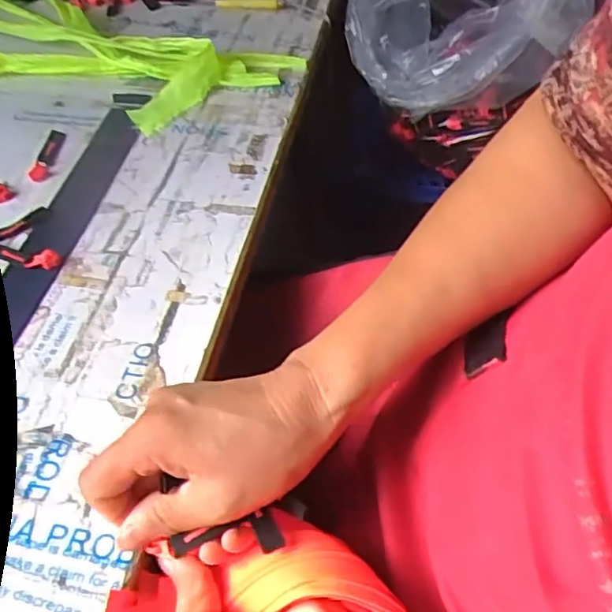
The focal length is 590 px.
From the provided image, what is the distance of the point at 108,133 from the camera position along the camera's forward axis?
0.531 m

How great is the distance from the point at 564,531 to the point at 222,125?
1.440 feet

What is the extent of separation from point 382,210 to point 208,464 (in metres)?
0.607

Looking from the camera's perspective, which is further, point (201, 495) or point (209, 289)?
point (209, 289)

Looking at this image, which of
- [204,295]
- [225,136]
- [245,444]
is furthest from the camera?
[225,136]

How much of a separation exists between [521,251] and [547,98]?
0.276ft

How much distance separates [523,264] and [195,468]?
201 millimetres

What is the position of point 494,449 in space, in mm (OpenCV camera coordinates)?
(89, 68, 278)

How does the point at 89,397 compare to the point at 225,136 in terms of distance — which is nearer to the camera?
the point at 89,397

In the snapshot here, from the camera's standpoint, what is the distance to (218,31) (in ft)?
2.130

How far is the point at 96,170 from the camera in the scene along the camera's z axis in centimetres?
50.4

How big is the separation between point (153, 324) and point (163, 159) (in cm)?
18.1

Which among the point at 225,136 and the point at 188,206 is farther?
the point at 225,136

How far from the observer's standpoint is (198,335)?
1.270 ft

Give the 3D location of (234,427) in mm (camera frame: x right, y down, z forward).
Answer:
(-33, 56, 273)

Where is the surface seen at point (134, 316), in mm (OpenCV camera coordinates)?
(-116, 7, 398)

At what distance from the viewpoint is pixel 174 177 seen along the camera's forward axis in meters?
0.491

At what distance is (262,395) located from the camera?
0.287 m

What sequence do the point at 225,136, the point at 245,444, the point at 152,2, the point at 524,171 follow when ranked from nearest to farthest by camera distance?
1. the point at 245,444
2. the point at 524,171
3. the point at 225,136
4. the point at 152,2

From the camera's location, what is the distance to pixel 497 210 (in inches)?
12.43

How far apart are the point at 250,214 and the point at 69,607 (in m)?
0.291

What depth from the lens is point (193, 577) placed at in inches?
11.47

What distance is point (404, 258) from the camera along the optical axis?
0.332 meters
